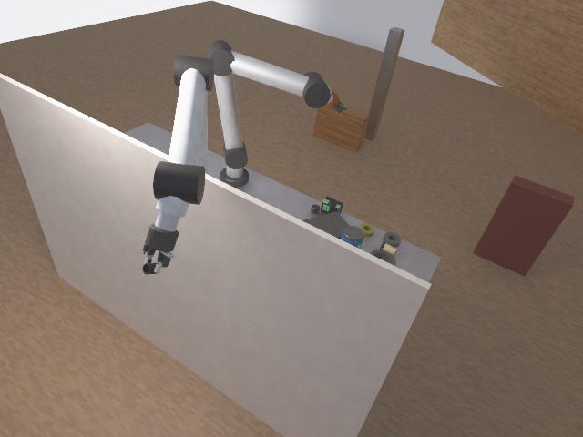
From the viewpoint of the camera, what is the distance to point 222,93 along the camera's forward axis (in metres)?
1.62

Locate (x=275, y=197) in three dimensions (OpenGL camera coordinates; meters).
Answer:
(-0.071, 0.095, -1.864)

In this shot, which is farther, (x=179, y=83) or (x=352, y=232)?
(x=352, y=232)

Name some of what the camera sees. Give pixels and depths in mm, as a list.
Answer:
- box (331, 206): 1779 mm

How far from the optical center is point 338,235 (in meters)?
1.65

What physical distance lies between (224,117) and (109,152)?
511 millimetres

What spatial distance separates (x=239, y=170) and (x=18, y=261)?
1.34m

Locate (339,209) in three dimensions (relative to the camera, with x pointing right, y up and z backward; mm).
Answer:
(203, 37, -1785)

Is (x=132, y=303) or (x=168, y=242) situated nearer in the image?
(x=168, y=242)

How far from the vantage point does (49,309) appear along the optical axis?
2.02 meters

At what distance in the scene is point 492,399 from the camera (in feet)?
6.32

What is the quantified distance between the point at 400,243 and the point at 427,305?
772mm

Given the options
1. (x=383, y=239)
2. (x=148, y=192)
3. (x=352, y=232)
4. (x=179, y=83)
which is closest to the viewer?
(x=179, y=83)

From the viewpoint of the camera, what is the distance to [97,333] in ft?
6.41

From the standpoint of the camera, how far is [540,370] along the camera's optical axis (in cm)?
207.9

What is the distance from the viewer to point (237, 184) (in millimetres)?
1873

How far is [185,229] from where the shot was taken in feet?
4.34

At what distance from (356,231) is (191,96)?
803mm
